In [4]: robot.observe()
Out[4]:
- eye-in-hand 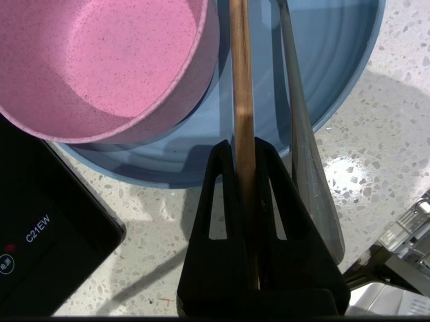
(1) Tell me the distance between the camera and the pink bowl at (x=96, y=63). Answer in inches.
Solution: 6.7
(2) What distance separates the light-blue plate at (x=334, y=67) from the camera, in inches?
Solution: 5.7
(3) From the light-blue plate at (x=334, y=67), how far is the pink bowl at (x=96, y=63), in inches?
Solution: 5.2
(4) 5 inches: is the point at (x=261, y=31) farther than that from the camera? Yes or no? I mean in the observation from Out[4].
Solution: yes
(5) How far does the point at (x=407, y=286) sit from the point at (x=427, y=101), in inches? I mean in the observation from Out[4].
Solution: 29.1
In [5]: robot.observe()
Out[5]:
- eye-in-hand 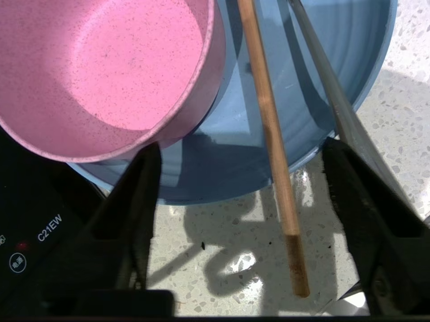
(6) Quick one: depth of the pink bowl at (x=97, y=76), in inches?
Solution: 6.8
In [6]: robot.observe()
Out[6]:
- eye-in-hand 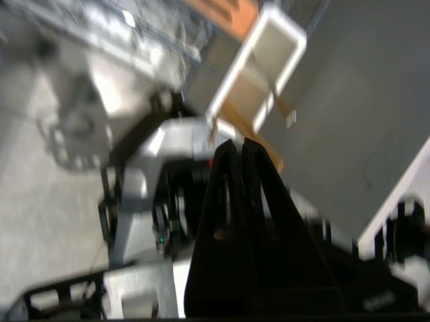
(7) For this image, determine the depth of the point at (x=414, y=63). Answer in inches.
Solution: 10.8
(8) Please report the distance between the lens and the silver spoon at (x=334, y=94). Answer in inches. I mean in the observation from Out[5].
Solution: 5.3
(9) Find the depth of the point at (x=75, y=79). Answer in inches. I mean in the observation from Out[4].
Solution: 6.8
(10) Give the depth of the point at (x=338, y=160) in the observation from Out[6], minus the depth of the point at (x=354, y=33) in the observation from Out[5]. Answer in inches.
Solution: 7.3
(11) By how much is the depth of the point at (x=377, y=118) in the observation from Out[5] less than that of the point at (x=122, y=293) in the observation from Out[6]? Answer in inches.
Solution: 11.6
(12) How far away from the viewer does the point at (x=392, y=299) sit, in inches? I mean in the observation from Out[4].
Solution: 28.4
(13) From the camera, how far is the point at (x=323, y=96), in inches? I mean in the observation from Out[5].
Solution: 5.8
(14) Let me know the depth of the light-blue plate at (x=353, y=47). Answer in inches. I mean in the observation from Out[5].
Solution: 5.5
